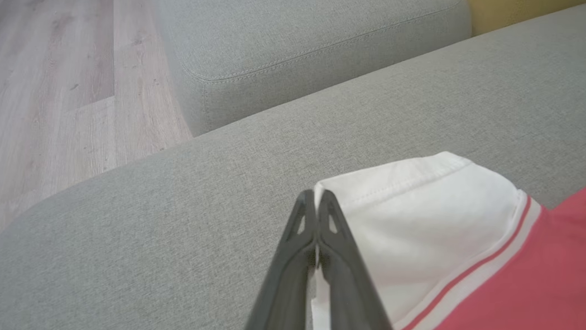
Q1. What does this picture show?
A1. It shows a gripper at the edge of a white and red cloth on grey upholstered furniture.

Q2. Quick one: the wooden floor at (43, 73) or the spot at pixel (291, 135), which is farther out from the camera? Return JSON.
A2. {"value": "wooden floor at (43, 73)"}

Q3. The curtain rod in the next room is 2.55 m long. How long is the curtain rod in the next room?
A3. 2.55 m

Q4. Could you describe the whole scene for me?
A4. A dark two-fingered gripper is reaching down to a white and red cloth that lies on a grey upholstered surface, which looks like a sofa. Another grey cushioned section sits behind it, with a bit of yellow at the top right corner. Pale wood-look flooring is visible at the upper left.

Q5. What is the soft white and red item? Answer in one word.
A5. Cloth

